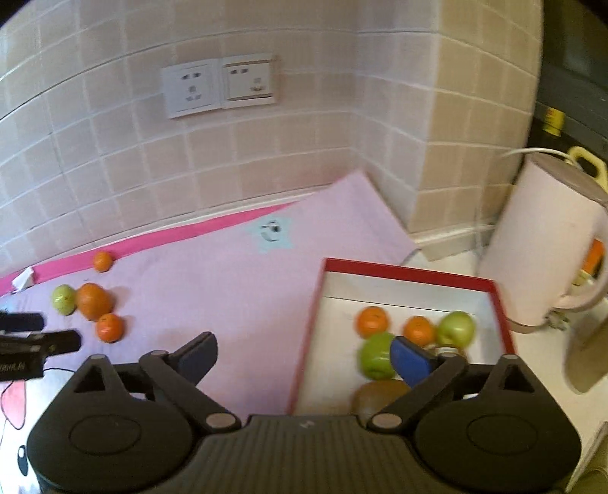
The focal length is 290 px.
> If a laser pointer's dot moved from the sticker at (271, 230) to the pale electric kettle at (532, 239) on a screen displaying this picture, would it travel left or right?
right
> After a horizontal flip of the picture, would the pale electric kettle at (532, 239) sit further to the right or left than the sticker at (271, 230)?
left
